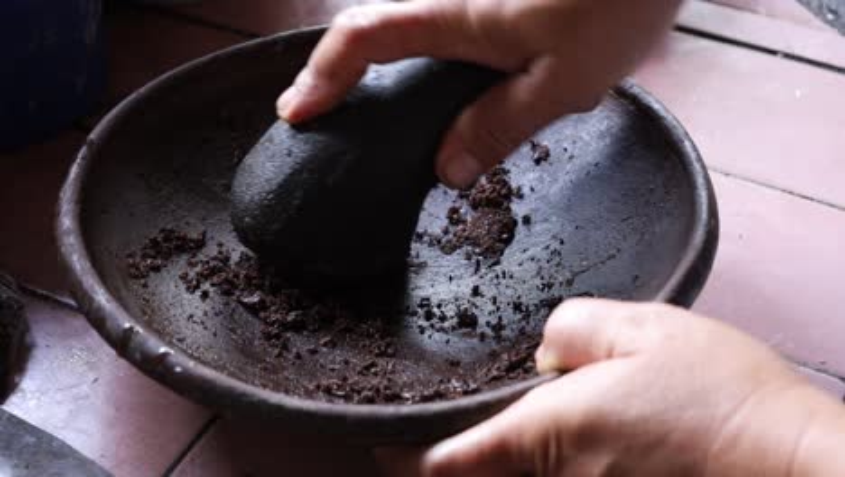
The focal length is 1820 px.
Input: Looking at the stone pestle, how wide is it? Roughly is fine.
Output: 77 mm
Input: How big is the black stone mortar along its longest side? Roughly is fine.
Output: 308 mm
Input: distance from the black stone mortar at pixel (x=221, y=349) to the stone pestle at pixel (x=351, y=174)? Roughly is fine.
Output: 98 mm
